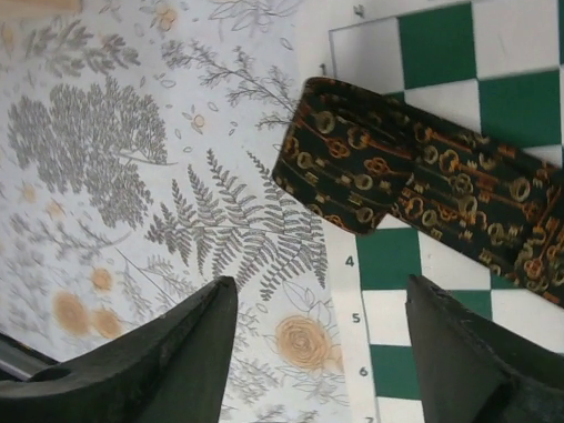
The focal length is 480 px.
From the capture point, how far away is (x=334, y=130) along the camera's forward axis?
0.726 feet

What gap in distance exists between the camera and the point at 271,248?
12.28 inches

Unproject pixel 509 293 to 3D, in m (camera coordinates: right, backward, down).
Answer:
(0.123, -0.248, 0.044)

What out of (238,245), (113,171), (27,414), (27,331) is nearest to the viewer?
(27,414)

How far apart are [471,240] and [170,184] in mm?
201

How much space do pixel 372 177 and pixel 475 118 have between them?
66 millimetres

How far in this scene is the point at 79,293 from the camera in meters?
0.407

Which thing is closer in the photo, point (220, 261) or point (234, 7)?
point (234, 7)

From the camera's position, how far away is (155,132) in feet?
1.090

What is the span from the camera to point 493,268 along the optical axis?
24.2 cm

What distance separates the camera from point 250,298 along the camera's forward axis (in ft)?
1.078

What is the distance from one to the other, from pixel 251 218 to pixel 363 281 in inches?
3.27

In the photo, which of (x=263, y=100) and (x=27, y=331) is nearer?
(x=263, y=100)

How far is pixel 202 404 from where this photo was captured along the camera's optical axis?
0.355ft

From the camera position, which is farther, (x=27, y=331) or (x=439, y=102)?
(x=27, y=331)

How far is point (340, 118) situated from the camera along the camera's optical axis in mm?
221

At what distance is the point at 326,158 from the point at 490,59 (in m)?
0.094

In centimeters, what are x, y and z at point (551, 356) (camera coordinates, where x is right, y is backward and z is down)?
(4.8, -8.0, 2.6)

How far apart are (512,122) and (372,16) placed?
0.297 ft

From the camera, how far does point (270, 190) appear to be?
30.2cm

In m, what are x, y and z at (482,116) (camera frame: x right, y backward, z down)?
(0.101, -0.236, -0.048)

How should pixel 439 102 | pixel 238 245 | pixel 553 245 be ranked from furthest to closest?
pixel 238 245 → pixel 439 102 → pixel 553 245

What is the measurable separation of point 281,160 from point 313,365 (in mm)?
149
